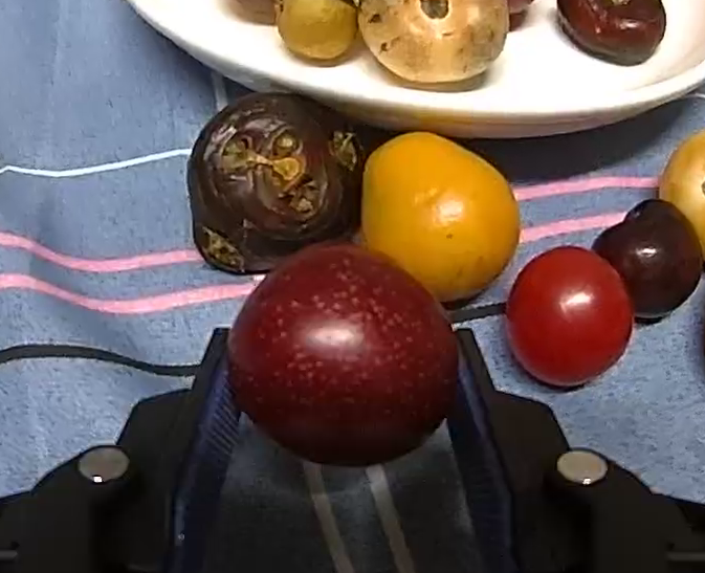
Which of the two, the point at (14, 548) or the point at (327, 392), is further from the camera? Answer in a sentence. -> The point at (327, 392) is deeper.
From the point at (339, 294), how far is the point at (669, 30)? Report lengths in centimeters. A rough figure will do. Tell me briefly. -> Around 20 cm, point to point.
distance the point at (537, 178) and the point at (396, 550)
Report lengths in centimeters. A rough figure will do. Answer in a sentence. -> I'd say 11 cm.
Could you estimate how far the point at (537, 178) is from the camera? Report lengths in centimeters. A rough figure will do. Answer in a sentence. -> It's 19 cm away.
depth of the point at (339, 294)
Report lengths in centimeters. A rough figure will do. Tell me briefly. -> 10 cm.
